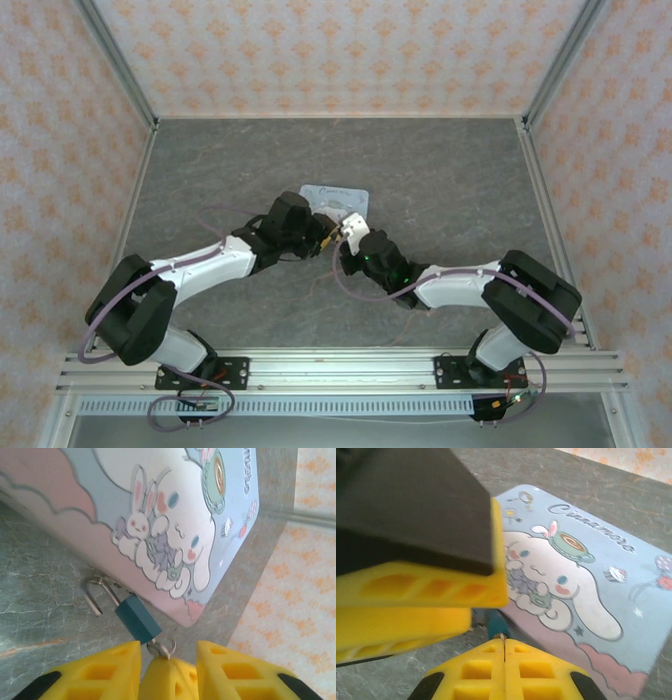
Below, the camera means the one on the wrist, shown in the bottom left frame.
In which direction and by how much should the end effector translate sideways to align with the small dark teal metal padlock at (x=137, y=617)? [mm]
left 15 millimeters
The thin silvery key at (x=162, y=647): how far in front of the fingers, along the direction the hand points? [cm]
1.4 centimeters
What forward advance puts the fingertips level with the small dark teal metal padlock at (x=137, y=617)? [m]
0.015 meters
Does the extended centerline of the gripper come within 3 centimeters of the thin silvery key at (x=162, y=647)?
yes
